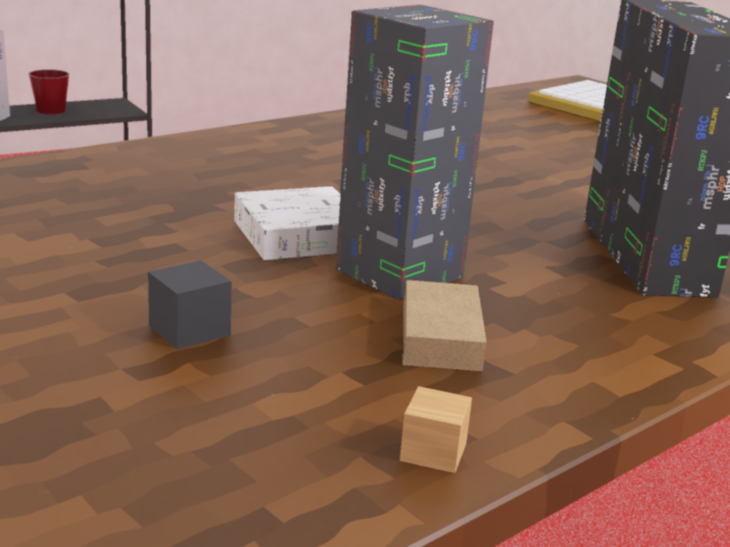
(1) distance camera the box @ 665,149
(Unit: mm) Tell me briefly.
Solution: That's 713 mm.
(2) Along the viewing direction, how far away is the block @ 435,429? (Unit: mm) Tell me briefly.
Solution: Its depth is about 515 mm.
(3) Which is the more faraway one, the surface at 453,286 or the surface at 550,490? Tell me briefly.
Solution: The surface at 453,286 is the farther one.
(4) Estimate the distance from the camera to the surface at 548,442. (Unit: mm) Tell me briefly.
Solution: About 555 mm.
